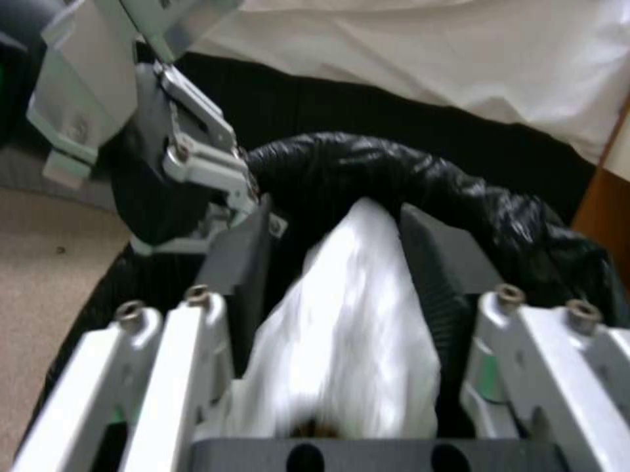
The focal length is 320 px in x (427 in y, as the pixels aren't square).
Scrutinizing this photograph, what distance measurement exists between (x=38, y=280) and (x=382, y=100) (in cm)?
64.7

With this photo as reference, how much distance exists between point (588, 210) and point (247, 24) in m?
0.769

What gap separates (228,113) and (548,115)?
23.02 inches

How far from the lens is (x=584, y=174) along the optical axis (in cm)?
67.7

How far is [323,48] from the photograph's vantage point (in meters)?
0.522

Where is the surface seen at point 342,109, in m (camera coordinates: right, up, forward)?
(0.051, 0.174, 0.579)

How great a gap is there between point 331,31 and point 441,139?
26.3 cm

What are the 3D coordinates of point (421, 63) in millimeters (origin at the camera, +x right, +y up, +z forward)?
(181, 221, 538)

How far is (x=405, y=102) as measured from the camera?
57.7 centimetres

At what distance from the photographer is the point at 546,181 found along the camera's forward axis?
0.679 metres

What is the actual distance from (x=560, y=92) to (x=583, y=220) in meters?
0.267

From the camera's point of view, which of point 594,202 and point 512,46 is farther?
point 594,202

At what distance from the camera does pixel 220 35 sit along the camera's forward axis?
508 millimetres

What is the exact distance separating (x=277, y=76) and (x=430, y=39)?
0.259 meters

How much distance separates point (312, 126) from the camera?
0.592 metres

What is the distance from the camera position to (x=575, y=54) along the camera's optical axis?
0.561 metres

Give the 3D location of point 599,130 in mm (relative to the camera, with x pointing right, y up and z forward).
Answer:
(542, 152, 600)

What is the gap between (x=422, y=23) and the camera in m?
0.515

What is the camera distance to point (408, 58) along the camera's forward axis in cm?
53.3

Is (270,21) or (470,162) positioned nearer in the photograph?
(270,21)
